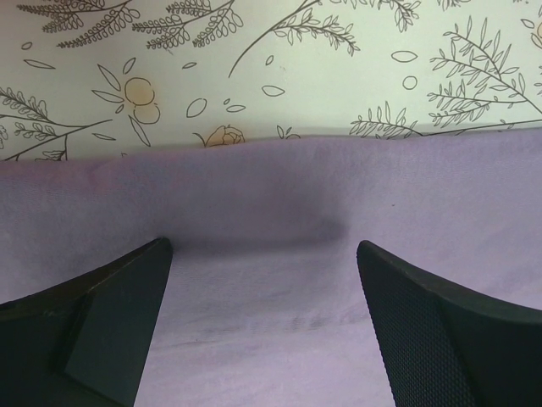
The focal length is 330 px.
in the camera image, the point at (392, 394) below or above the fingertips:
below
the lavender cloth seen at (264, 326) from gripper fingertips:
5.7 centimeters
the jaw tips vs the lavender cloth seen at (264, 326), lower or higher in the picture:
higher
